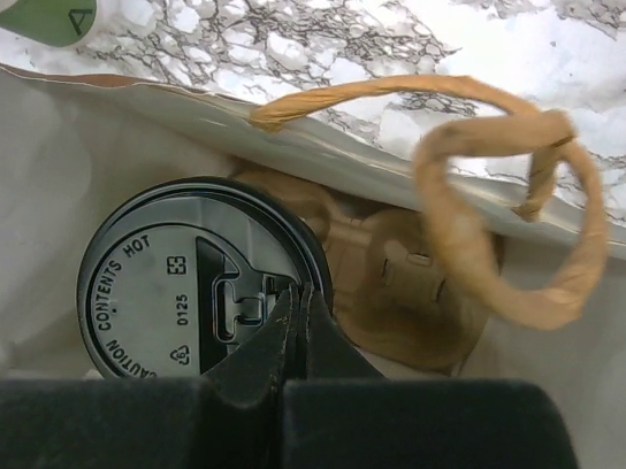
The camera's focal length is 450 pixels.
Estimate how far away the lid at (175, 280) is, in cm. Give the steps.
Physical span ≈ 8.3 cm
Edges: (83, 337), (286, 212)
Span in the image = √((286 - 83)² + (337 - 212)²) = 238 px
Distance from the camera = focal length × physical span / span in the image = 450 × 8.3 / 238 = 15.7 cm
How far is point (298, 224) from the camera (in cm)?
15.1
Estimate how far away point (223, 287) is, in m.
0.148
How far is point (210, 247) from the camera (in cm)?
14.6
